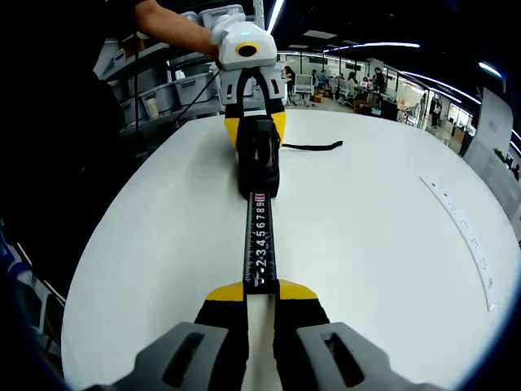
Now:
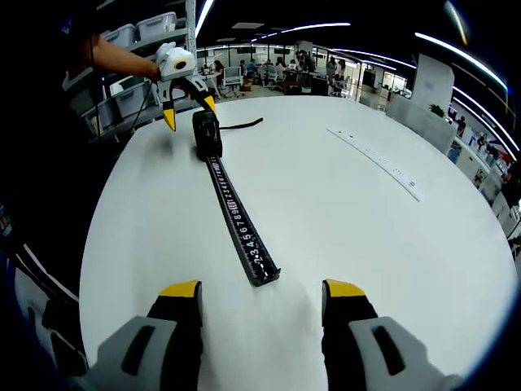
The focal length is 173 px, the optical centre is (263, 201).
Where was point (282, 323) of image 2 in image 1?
out of view
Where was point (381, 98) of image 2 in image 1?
[445, 132]
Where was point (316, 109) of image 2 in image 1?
[401, 141]
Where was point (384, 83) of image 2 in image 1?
[449, 116]
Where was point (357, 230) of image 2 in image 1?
out of view
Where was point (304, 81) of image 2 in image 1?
[374, 101]
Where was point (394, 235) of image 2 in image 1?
out of view
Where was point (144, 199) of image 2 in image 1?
[150, 237]
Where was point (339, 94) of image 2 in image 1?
[406, 121]
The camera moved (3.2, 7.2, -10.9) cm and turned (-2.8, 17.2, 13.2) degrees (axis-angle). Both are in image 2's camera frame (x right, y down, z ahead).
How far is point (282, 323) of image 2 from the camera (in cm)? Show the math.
In image 1: out of view, so can't triangulate
Depth by eye ≈ 12.3 cm
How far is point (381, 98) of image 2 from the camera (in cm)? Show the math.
In image 1: (445, 132)
Lens distortion: too large to triangulate
Depth by eye ≈ 387.1 cm
